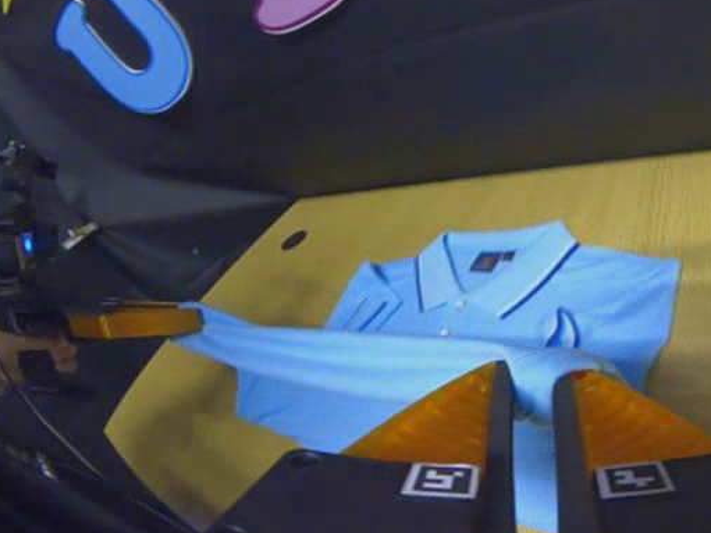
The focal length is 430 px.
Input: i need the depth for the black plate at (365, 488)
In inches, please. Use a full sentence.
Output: The camera can't see the black plate from here.
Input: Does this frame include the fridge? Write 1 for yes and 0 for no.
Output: 0
